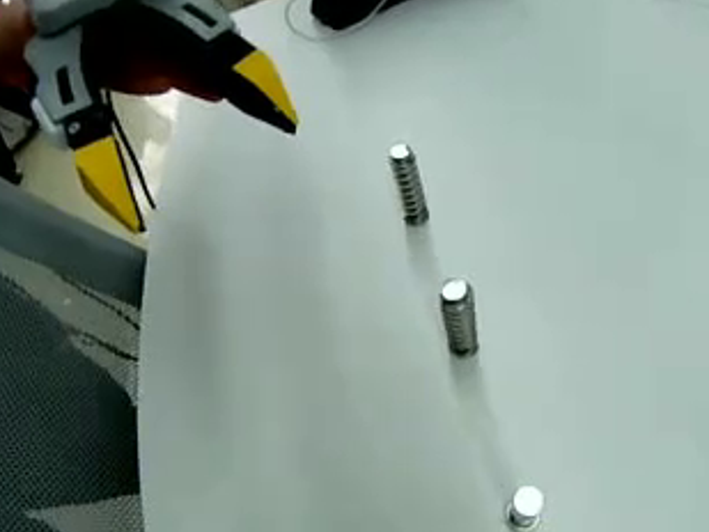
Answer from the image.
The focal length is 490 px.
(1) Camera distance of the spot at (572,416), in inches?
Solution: 8.4in, roughly.
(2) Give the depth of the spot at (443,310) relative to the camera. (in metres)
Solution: About 0.218m from the camera.
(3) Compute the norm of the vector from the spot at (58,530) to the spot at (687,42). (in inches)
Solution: 26.8in or so.
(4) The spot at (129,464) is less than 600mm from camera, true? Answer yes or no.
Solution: Yes.
